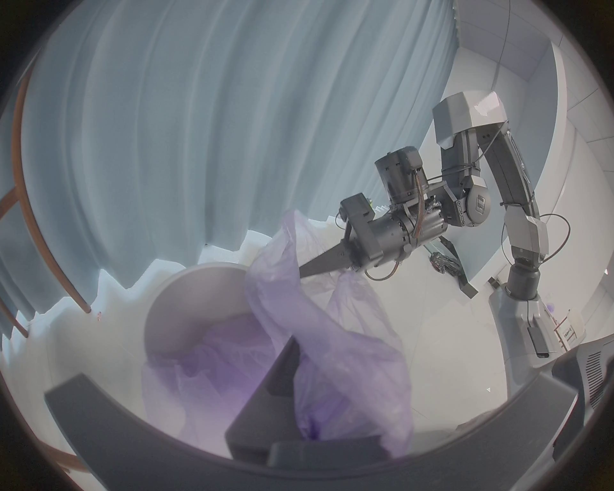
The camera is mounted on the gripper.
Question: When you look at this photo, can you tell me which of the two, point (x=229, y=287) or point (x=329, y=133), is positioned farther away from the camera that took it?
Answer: Point (x=329, y=133)

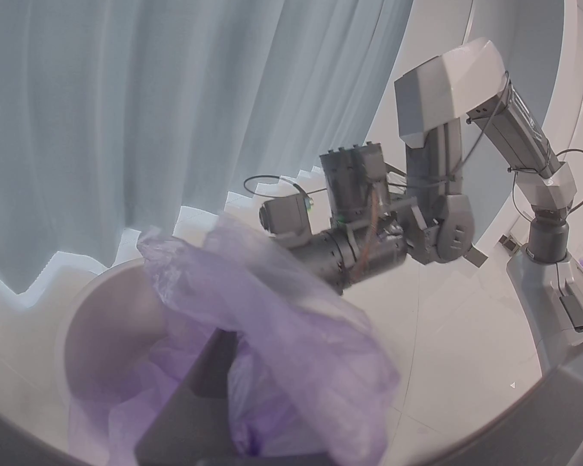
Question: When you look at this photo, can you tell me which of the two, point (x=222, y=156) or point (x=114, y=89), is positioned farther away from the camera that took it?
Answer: Point (x=222, y=156)

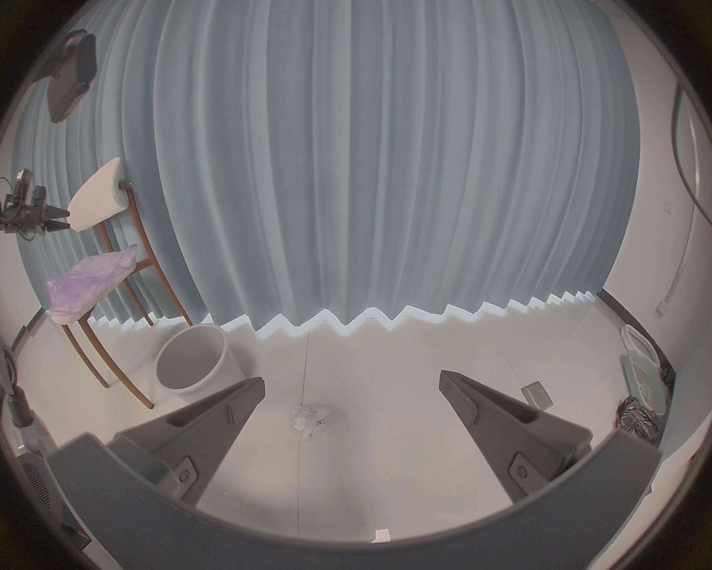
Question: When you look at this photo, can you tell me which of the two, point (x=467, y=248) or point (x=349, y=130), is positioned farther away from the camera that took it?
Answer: Point (x=467, y=248)

